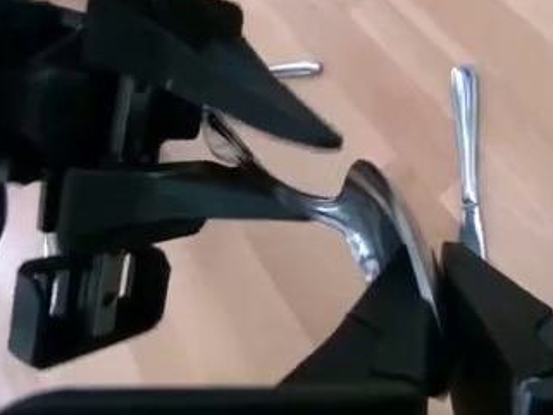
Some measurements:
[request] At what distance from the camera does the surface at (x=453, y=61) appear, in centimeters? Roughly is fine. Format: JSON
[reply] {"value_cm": 42}
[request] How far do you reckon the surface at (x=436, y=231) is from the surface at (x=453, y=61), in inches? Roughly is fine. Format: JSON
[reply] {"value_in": 5}
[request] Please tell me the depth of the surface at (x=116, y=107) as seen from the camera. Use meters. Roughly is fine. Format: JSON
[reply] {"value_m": 0.20}
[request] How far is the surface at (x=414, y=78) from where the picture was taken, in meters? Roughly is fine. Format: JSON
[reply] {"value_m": 0.43}
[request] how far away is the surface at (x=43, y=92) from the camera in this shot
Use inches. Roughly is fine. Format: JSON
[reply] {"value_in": 7}
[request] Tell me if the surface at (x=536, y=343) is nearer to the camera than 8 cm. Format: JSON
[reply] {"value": true}
